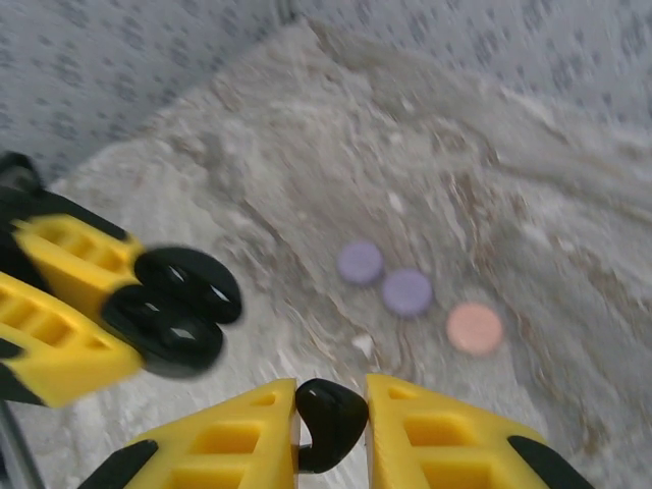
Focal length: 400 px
**Question:** Can you tell how far the black earbud near column 329, row 418 is from the camera? In inches, please.
**Answer:** approximately 3.2 in

**Question:** how far between the black earbud near column 329, row 418 and the spot at pixel column 597, row 327
In inches, please.
**Answer:** approximately 14.8 in

**Question:** Compute the depth of the spot at pixel column 597, row 327 in camera coordinates. In inches, please.
**Answer:** approximately 14.2 in

